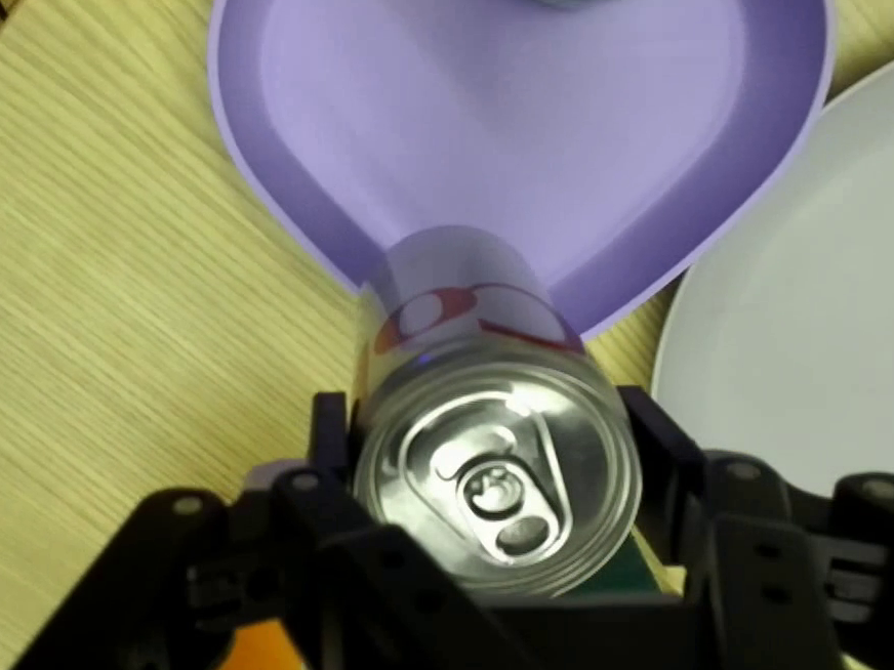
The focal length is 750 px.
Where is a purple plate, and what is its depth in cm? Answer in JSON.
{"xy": [586, 130], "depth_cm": 27.9}
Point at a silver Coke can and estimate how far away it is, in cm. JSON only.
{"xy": [491, 424], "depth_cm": 14.3}
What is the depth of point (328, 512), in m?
0.114
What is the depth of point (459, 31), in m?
0.268
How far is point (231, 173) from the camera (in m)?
0.284
